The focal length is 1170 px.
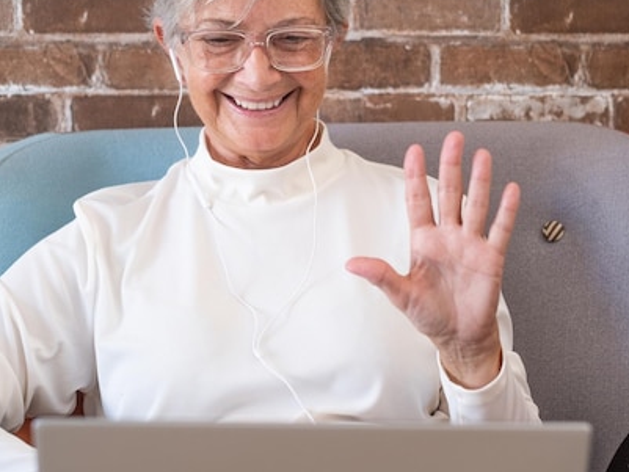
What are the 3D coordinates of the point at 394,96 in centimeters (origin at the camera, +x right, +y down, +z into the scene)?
(14, -24, 202)

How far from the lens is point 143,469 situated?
0.88 metres

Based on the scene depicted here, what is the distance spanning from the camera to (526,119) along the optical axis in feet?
6.71

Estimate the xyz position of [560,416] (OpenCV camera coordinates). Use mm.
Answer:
(349, 256, 1650)

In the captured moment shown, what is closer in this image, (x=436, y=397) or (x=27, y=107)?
(x=436, y=397)

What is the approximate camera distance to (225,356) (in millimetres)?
1450

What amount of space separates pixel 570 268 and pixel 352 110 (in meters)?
0.53

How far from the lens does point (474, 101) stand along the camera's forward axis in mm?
2027

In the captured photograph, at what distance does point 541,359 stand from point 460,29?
0.64 m

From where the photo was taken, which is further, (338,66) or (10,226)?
(338,66)

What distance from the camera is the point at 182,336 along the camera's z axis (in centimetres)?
146

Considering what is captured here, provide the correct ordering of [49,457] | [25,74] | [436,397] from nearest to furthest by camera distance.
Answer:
[49,457] → [436,397] → [25,74]

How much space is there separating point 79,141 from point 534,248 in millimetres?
696

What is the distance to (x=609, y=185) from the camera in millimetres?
1684

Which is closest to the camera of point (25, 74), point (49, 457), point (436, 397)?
point (49, 457)

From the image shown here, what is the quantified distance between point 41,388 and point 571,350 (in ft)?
2.40

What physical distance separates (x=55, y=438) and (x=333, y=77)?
124 cm

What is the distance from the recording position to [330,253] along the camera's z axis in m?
1.51

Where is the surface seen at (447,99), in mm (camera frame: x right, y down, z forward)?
(232, -237, 2026)

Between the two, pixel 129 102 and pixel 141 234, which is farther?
pixel 129 102

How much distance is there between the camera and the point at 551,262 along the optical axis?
169 cm

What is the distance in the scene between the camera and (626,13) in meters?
2.01

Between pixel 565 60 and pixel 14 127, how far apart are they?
954 millimetres
